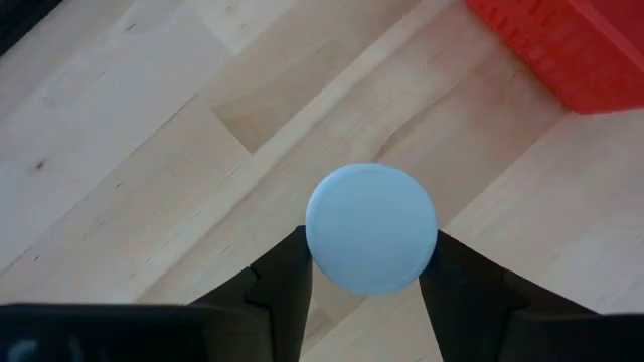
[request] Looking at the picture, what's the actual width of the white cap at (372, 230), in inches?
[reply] 1.3 in
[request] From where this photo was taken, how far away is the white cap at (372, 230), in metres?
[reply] 0.083 m
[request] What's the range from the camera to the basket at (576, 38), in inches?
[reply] 4.6 in
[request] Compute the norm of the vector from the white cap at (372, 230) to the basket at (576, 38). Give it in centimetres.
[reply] 10.8 cm
